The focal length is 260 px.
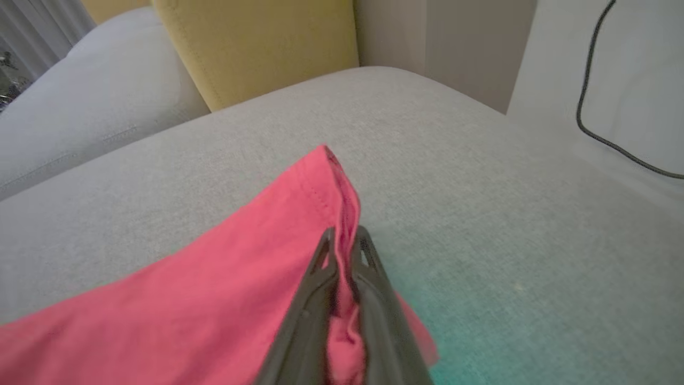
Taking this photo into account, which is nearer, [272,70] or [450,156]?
[450,156]

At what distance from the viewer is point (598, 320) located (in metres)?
0.12

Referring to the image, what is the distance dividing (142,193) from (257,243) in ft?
0.49

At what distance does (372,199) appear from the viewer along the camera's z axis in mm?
185

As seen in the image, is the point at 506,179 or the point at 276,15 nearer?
the point at 506,179

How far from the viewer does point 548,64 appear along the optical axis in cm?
46.0

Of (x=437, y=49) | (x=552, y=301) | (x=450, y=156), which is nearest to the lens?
(x=552, y=301)

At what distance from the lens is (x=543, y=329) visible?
0.406ft

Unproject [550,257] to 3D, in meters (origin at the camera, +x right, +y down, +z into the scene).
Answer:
(0.116, 0.024, 0.145)

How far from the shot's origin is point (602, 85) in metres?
0.39

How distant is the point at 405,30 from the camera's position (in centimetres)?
40.4

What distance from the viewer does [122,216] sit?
20.8 cm

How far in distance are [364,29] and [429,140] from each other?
373 millimetres

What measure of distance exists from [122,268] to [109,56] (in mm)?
937

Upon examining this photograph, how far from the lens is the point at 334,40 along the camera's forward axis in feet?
1.55

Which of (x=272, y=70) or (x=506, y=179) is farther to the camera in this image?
(x=272, y=70)

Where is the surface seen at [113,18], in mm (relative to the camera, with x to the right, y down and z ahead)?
(-1646, -1406, 1782)

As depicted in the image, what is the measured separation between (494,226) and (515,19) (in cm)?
47.8

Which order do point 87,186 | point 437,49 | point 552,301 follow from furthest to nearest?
point 437,49 → point 87,186 → point 552,301

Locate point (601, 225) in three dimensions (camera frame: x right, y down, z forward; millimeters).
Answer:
(156, 7, 154)

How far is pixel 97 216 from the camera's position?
21.3cm

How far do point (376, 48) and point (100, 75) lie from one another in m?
0.67

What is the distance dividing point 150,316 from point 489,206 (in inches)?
8.24
